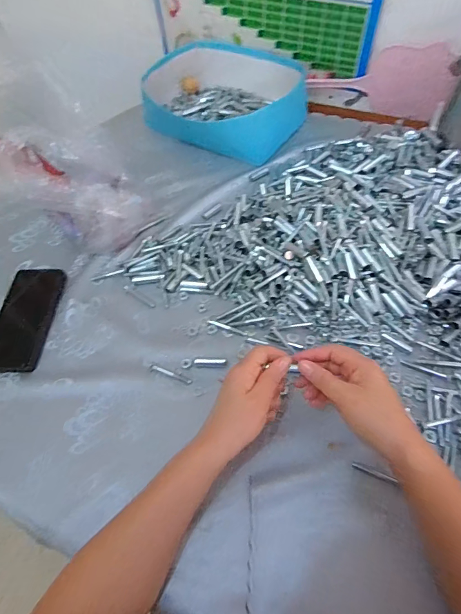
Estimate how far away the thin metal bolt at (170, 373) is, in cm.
48.0
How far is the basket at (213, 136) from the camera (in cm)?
77.4
